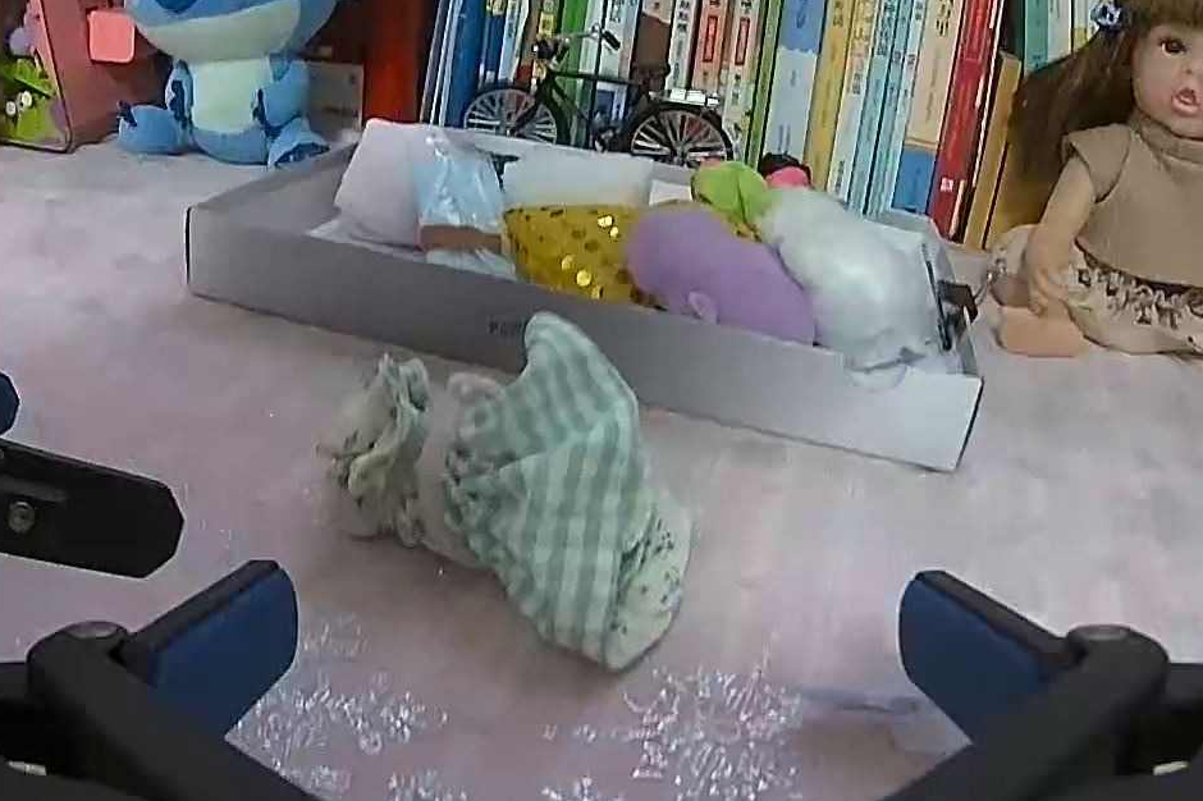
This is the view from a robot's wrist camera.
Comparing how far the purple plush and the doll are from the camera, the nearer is the purple plush.
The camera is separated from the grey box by 34.6 centimetres.
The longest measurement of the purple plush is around 6.7 centimetres.
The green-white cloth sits 20.7 centimetres from the camera.
